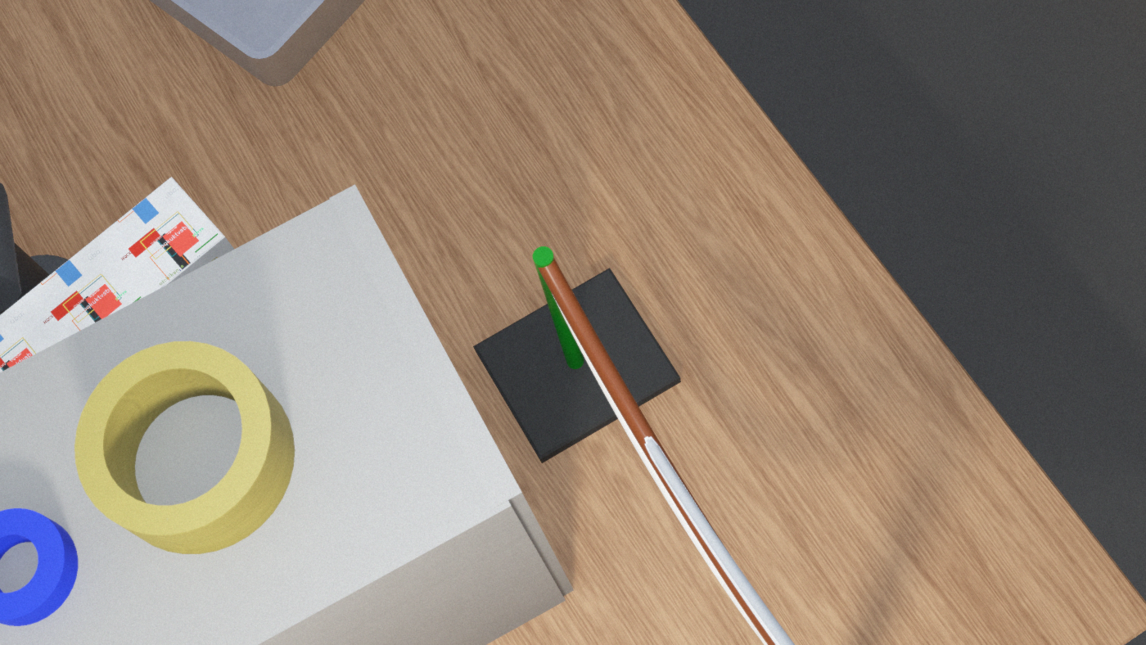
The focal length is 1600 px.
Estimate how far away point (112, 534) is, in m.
0.884
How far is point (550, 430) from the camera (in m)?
1.157
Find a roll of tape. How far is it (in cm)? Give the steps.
Pixel: (139, 406)
Endpoints: (108, 373), (260, 526)
Size in pixels = sqrt((260 - 108)**2 + (526 - 373)**2) = 216 px
Real size ~ 11.7 cm
Depth = focal length * real size / size in pixels = 1600 * 11.7 / 216 = 86.7 cm
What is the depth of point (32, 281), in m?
1.148
